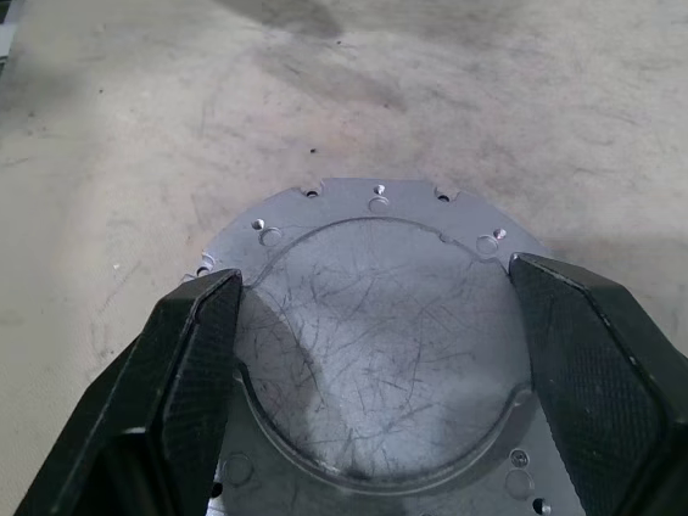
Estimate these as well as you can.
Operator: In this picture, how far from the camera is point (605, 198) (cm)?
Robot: 15.5
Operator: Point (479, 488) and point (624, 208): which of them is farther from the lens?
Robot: point (624, 208)
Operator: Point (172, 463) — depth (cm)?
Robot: 6.2
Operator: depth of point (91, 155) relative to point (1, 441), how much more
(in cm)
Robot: 4.9
